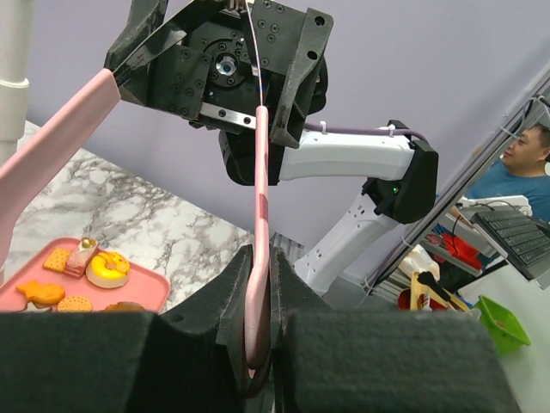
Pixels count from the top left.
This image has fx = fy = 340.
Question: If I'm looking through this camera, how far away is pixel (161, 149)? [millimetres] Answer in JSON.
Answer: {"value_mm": 847}

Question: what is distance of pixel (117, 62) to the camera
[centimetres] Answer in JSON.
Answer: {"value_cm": 18.2}

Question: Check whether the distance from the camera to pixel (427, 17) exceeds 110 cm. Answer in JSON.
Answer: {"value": false}

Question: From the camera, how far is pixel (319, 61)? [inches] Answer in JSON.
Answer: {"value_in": 9.6}

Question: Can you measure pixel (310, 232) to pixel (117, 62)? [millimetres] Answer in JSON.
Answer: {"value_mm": 779}

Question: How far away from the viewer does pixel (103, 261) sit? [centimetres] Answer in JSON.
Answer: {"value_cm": 57.6}

